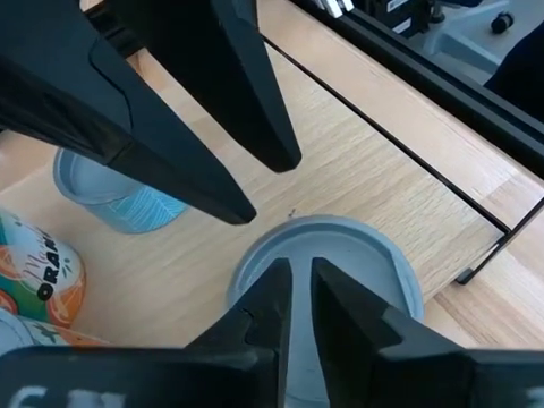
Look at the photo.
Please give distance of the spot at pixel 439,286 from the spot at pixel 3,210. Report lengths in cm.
18.1 centimeters
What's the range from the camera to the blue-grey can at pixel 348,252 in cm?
13.2 centimeters
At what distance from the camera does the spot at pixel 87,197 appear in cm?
16.4 centimeters
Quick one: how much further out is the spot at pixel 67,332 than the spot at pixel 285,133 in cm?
3.0 centimeters
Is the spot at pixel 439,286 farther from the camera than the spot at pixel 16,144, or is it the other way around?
the spot at pixel 16,144
